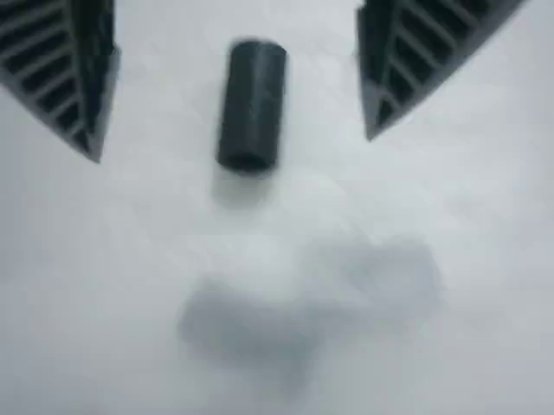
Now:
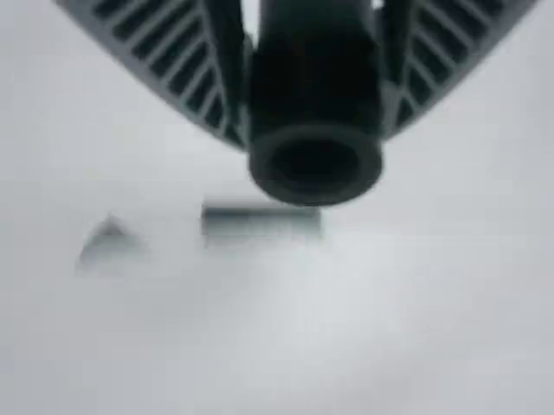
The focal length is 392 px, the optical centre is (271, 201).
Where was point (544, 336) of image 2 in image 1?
[508, 276]
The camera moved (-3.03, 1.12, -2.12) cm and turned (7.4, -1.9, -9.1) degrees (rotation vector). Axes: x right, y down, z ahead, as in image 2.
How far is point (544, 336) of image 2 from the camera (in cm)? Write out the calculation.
Match in image 1: (508, 276)
Lens distortion: small
Without the rotation = (508, 276) rotated by (-7.4, 1.9, 9.1) degrees = (516, 373)
Parallax in y = 373 - 336 = 37 px
Pixels from centre = 373 - 201 = 172 px
Depth = (focal length * move down - pixels from centre * move ahead) / parallax = (392 * 1.12 - 172 * (-2.12)) / 37 = (439.04 - (-364.64)) / 37 = 803.68 / 37 = 21.7 cm
